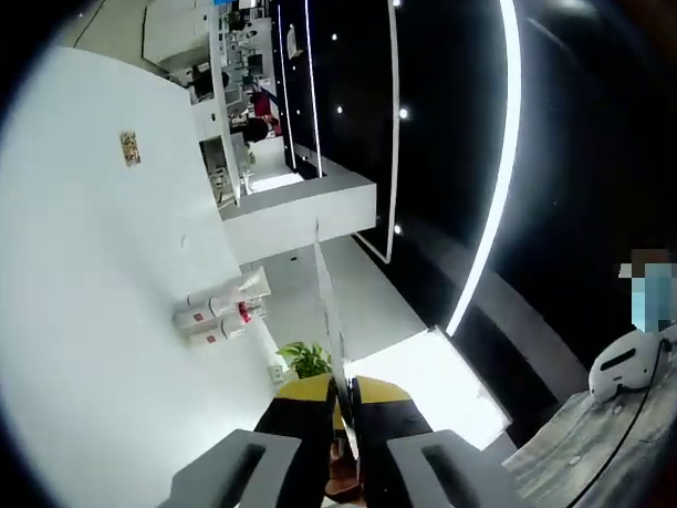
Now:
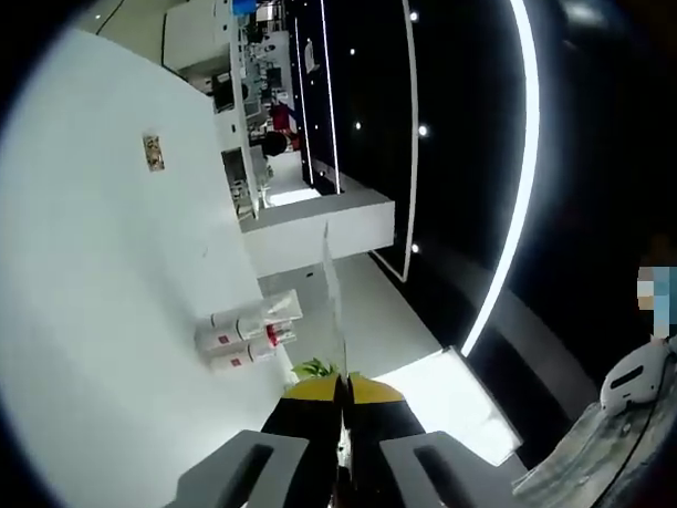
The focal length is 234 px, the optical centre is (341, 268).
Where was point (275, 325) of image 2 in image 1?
[246, 303]
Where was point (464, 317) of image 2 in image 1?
[447, 296]
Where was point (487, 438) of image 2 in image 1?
[475, 418]
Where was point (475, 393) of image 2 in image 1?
[461, 373]
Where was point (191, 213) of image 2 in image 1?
[169, 203]
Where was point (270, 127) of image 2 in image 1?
[251, 114]
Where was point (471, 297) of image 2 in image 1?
[454, 277]
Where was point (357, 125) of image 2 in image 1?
[339, 109]
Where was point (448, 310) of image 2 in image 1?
[432, 291]
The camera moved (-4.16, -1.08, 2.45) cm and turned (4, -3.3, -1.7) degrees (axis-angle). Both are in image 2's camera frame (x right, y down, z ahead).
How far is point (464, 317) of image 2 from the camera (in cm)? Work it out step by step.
In image 1: (447, 296)
Lens distortion: too large to triangulate
Depth by eye ~ 260.4 cm
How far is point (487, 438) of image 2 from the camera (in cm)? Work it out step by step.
In image 1: (475, 418)
Lens distortion: too large to triangulate
Depth by eye ~ 170.2 cm
